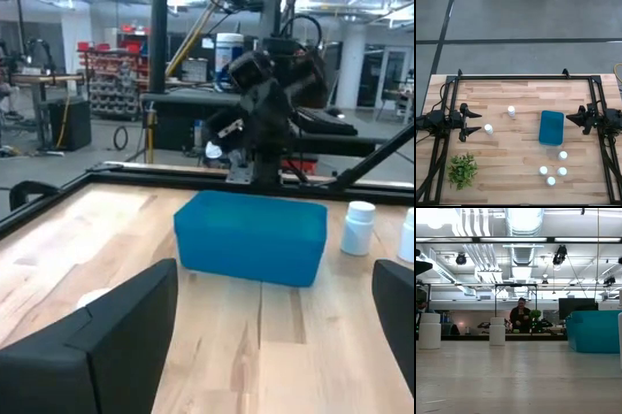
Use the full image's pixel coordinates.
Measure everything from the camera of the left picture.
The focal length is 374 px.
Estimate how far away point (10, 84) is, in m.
3.442
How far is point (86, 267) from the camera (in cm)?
48.7
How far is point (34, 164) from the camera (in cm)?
322.8
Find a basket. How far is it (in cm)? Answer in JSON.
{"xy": [251, 234], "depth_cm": 44.9}
